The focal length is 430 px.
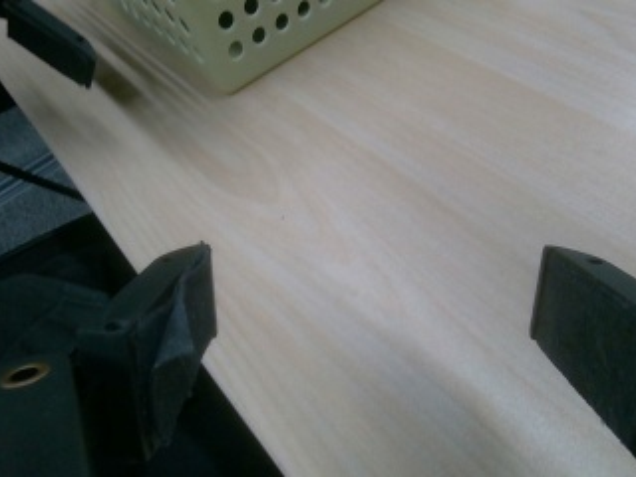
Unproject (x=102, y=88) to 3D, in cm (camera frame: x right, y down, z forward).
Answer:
(-12.7, -8.9, 25.9)

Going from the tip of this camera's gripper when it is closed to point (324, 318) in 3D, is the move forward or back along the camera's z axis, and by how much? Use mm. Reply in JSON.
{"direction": "forward", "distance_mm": 44}

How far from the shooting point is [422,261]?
0.531 ft

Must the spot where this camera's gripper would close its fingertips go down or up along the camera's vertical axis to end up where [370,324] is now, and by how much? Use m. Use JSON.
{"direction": "down", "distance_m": 0.024}

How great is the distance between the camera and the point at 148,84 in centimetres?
25.4

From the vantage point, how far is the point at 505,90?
8.00 inches

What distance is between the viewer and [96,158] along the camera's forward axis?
227mm

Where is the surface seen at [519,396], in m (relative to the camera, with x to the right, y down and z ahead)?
(0.062, 0.049, 0.130)

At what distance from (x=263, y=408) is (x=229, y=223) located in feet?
0.261

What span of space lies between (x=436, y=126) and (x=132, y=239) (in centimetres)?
14.6

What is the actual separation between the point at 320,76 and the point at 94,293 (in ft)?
0.682

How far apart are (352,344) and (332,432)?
0.029 metres

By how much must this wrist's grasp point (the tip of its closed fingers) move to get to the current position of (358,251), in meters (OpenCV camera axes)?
(0.003, -0.001, 0.057)

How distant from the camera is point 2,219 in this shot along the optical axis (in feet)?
3.822

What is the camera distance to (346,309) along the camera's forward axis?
15.7cm

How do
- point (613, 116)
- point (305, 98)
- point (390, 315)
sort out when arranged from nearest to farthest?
point (390, 315) < point (613, 116) < point (305, 98)

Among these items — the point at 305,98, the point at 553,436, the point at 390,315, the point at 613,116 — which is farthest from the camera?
the point at 305,98

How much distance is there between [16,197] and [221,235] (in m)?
1.283

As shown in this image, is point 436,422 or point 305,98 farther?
point 305,98

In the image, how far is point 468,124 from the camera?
19.5 cm

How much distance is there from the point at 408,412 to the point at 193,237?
112 millimetres

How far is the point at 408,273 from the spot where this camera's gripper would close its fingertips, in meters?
0.053

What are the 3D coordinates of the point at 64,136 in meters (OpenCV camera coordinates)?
(-0.139, -0.056, 0.241)

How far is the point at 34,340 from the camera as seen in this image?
273 millimetres

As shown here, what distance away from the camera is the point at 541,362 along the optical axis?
13.5 cm

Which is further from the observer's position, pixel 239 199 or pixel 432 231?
pixel 239 199

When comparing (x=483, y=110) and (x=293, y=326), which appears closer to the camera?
(x=293, y=326)
